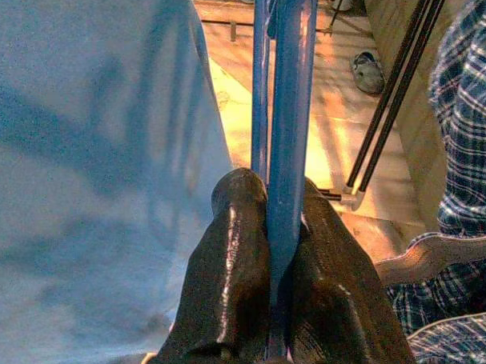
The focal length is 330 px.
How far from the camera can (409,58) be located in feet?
1.92

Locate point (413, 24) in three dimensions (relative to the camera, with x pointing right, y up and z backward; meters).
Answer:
(0.299, 0.276, -0.557)

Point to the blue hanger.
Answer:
(289, 109)

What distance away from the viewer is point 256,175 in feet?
0.28

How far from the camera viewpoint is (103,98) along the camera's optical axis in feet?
0.55

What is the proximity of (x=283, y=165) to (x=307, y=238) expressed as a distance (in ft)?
0.05

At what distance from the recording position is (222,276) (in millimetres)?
57

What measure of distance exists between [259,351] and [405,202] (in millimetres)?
935

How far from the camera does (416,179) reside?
848mm

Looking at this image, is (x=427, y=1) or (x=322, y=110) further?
(x=322, y=110)

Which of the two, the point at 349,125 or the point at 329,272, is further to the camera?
the point at 349,125

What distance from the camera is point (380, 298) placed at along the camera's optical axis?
0.190ft

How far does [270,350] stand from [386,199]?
2.966 ft

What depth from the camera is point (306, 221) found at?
0.07m

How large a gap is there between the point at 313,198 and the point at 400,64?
639 mm

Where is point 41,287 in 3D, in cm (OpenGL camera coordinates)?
(-11.9, -6.2, -18.9)

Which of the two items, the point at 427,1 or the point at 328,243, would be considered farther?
the point at 427,1

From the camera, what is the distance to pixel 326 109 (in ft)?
3.16
